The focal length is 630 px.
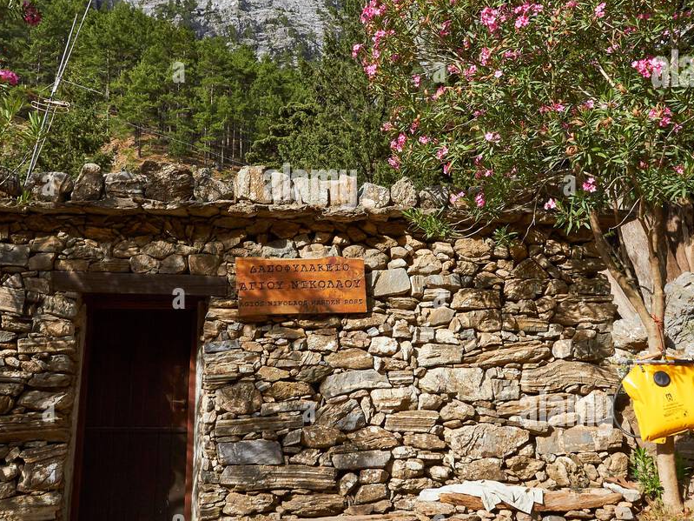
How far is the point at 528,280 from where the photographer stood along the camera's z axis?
6.60 m

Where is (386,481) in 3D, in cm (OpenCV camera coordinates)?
(35, 204, 603)

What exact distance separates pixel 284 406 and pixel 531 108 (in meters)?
3.69

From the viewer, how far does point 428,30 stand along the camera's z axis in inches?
295

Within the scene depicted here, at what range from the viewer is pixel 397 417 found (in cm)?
610

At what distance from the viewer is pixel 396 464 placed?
239 inches

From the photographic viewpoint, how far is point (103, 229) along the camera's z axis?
5.84 m

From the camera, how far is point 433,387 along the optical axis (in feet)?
20.4

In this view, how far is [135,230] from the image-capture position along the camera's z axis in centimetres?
591

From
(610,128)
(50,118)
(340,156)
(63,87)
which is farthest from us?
(63,87)

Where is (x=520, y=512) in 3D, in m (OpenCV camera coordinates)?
(1.56, 2.28, 5.99)

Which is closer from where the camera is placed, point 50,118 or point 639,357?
point 639,357

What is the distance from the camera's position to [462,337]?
633 cm

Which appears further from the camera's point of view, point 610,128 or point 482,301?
point 482,301

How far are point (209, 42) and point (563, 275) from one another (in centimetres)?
3775

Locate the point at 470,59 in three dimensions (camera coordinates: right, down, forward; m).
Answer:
(1.47, -2.41, 7.58)

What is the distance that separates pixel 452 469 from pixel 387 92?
16.4 feet

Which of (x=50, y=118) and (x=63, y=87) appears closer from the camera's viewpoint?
(x=50, y=118)

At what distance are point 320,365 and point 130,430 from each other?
7.07 feet

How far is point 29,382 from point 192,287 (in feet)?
5.37

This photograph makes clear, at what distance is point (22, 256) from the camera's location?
5617 mm

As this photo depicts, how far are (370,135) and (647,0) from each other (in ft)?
23.8

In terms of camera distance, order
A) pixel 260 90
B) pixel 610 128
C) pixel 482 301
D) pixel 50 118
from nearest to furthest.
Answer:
pixel 610 128 → pixel 482 301 → pixel 50 118 → pixel 260 90
